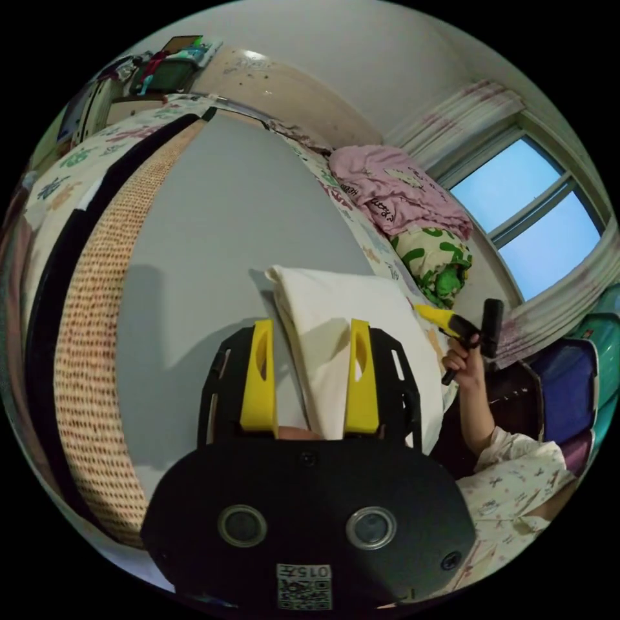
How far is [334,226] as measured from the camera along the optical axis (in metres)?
0.495

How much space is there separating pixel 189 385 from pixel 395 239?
1149 millimetres

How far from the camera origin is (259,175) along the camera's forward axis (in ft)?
1.281

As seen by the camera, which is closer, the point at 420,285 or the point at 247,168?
the point at 247,168

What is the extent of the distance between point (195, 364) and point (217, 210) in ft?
0.813

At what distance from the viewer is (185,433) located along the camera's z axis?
11.5 cm

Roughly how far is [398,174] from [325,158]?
81.0cm

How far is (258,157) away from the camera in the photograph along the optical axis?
46.2 centimetres

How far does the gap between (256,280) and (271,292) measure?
2.7cm

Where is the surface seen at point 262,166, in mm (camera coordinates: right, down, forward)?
(-153, -468, 437)

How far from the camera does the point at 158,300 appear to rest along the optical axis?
147 mm

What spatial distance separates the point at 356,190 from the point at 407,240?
417 millimetres

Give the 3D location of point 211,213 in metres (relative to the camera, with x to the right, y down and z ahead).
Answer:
(-0.161, -0.167, 0.238)

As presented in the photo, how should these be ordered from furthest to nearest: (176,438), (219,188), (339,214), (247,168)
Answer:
(339,214) → (247,168) → (219,188) → (176,438)

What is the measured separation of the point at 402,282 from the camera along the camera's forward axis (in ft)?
2.309

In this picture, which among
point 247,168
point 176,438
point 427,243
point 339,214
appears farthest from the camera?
point 427,243

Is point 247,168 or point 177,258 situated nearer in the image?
point 177,258

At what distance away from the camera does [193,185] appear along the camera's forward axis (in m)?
0.237

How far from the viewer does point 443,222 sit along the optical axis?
36.70 inches

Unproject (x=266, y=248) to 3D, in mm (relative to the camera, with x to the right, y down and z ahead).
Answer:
(-73, -111, 278)

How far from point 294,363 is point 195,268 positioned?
0.166 metres

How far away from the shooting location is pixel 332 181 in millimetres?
917

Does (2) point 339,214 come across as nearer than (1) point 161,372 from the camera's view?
No
